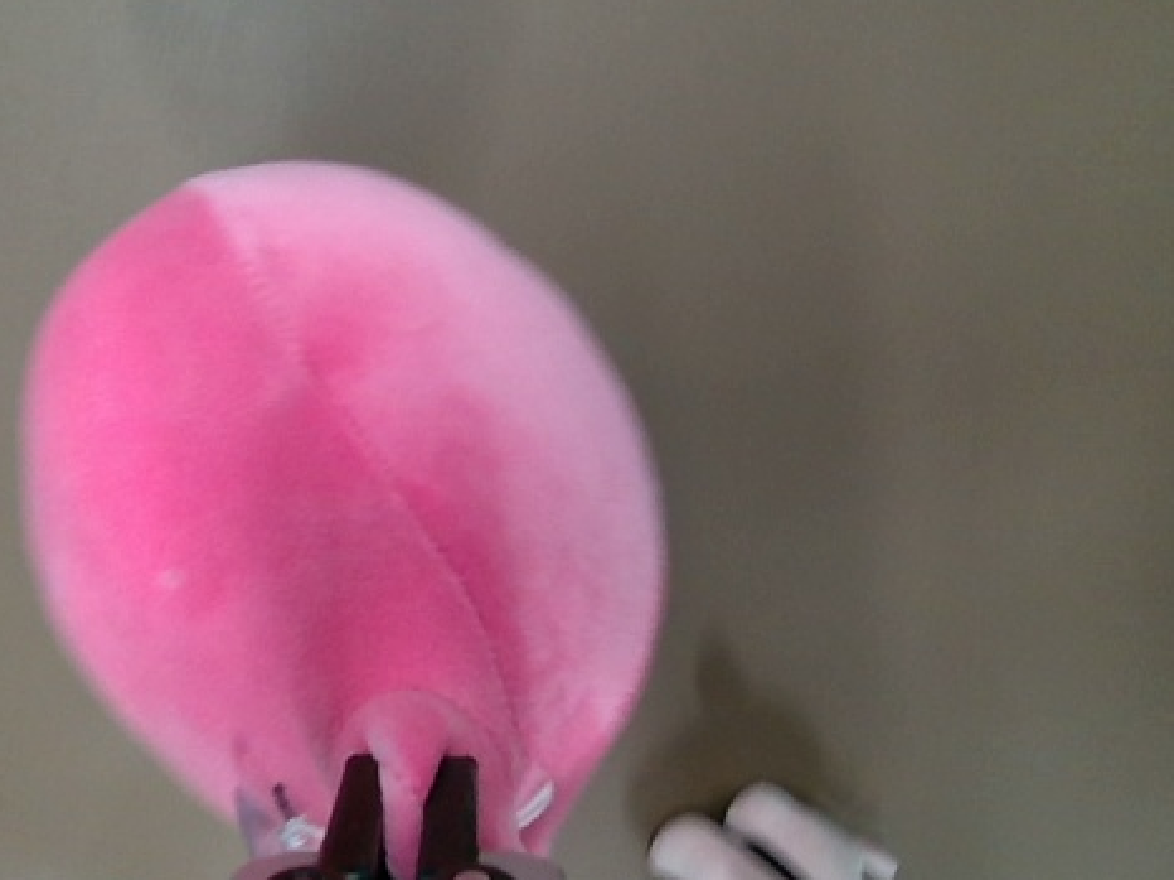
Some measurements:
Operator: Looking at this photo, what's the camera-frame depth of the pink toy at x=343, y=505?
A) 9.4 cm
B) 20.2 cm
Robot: B)
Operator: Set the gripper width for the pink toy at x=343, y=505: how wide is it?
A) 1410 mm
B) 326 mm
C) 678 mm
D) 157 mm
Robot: D)
